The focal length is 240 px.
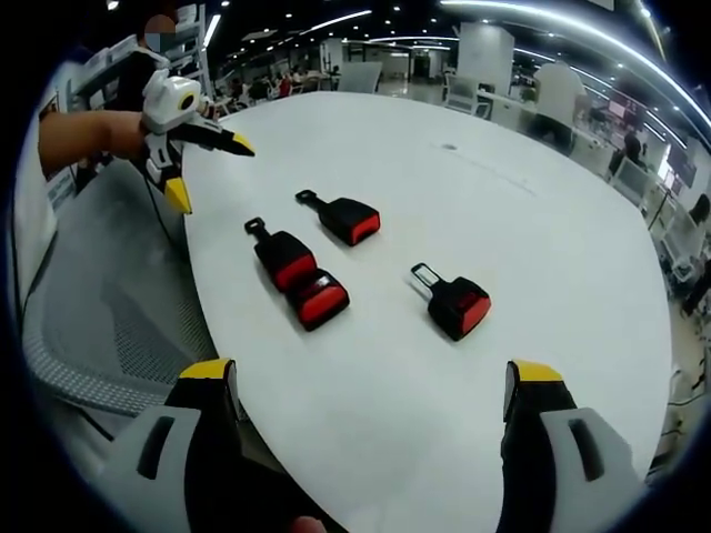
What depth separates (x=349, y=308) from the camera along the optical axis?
9.39 inches

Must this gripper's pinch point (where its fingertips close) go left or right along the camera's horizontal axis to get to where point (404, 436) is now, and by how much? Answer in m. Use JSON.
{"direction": "right", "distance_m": 0.031}

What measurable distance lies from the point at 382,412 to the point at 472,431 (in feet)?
0.27

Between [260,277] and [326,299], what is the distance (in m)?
0.10

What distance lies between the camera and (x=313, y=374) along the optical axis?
190 mm

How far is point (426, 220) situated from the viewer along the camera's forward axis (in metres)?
0.34

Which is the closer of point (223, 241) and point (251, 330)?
point (251, 330)

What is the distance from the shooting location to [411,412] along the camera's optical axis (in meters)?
0.17

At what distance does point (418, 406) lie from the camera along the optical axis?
168 mm

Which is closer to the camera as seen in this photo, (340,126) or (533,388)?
(533,388)

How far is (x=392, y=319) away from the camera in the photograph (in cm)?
22.9

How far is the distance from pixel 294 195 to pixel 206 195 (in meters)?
0.21

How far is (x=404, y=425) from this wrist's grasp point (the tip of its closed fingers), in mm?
81

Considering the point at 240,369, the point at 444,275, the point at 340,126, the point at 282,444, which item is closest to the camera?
the point at 282,444

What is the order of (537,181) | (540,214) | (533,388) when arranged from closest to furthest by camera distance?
(533,388), (540,214), (537,181)

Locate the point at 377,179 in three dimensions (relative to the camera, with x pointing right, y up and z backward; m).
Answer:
(0.031, 0.166, -0.423)

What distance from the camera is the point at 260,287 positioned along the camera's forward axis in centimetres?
25.6

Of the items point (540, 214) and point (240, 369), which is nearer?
point (240, 369)

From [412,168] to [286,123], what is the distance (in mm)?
555

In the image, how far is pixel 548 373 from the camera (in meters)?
0.07

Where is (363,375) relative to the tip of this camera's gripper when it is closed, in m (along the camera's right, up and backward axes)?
(-0.001, -0.033, -0.064)

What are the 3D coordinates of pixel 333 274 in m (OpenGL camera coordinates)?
(-0.031, -0.009, -0.269)

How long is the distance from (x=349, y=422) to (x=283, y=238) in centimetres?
21.0

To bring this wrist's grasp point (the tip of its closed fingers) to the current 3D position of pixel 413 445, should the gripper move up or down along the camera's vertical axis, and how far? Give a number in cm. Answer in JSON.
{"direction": "down", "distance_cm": 8.1}

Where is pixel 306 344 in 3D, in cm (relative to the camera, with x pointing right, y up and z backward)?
(-5.1, -7.3, -21.0)

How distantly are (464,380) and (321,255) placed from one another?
0.702 ft

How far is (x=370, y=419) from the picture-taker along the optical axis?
163mm
